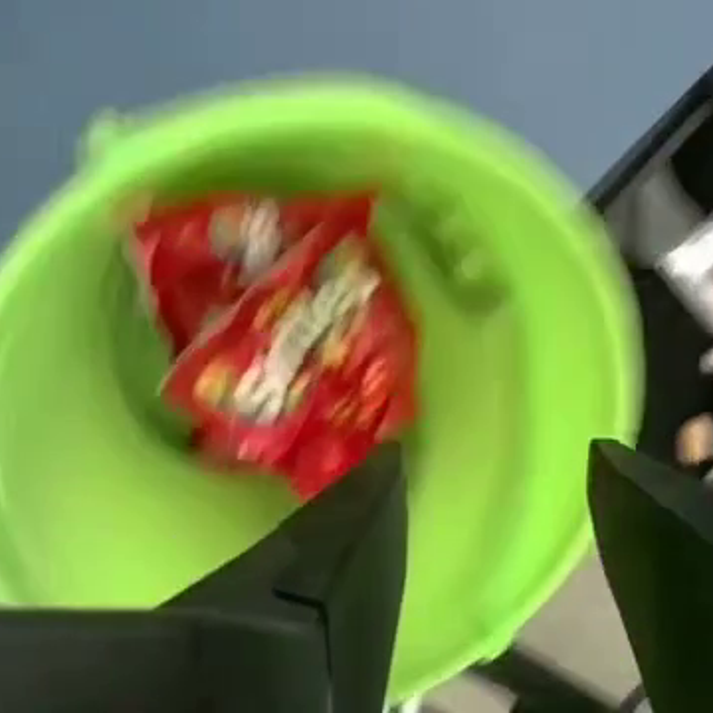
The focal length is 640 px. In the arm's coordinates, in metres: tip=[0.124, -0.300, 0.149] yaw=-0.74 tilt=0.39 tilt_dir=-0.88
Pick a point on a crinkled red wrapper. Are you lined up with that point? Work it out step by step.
Crinkled red wrapper: at (260, 333)
Where the gripper would land: (358, 323)
Gap right in the image ≈ -0.026 m
Gap up in the image ≈ 0.000 m
Image right, in the arm's axes = (cos(yaw), sin(yaw)) = (cos(-0.74), sin(-0.74)) = (0.738, -0.674)
Image up, in the arm's axes = (-sin(yaw), cos(yaw)) = (0.674, 0.738)
Move = gap right × image right + gap up × image up = -0.026 × (0.738, -0.674) + 0.000 × (0.674, 0.738) = (-0.019, 0.018) m
Goal = tip + move = (0.124, -0.300) + (-0.019, 0.018) = (0.105, -0.282) m
Distance to move = √((-0.019)² + 0.018²) = 0.026 m
Lined up (within 0.02 m)? 0.026 ≥ 0.02, so no
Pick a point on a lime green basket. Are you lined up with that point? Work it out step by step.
Lime green basket: at (94, 515)
Where the gripper would land: (358, 323)
Gap right in the image ≈ -0.071 m
Gap up in the image ≈ -0.030 m
Image right, in the arm's axes = (cos(yaw), sin(yaw)) = (cos(-0.74), sin(-0.74)) = (0.738, -0.674)
Image up, in the arm's axes = (-sin(yaw), cos(yaw)) = (0.674, 0.738)
Move = gap right × image right + gap up × image up = -0.071 × (0.738, -0.674) + (-0.030) × (0.674, 0.738) = (-0.073, 0.026) m
Goal = tip + move = (0.124, -0.300) + (-0.073, 0.026) = (0.051, -0.274) m
Distance to move = √((-0.073)² + 0.026²) = 0.077 m
Lined up (within 0.02 m)? 0.077 ≥ 0.02, so no
